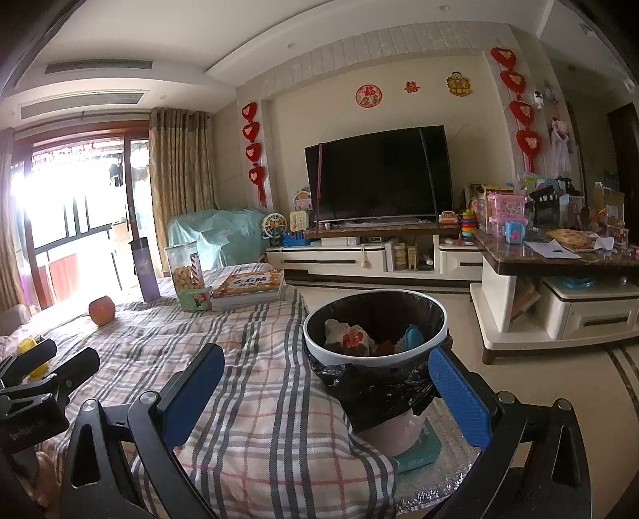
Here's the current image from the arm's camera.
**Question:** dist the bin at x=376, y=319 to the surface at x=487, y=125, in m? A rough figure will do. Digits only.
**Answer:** 1.99

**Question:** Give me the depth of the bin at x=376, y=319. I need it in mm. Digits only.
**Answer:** 408

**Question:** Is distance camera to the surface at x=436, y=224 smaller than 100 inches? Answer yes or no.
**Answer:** yes

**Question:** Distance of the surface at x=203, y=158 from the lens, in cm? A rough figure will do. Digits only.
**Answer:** 249

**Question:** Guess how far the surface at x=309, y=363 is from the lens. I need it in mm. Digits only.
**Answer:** 276

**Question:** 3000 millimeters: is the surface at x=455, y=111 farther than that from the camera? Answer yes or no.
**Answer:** no

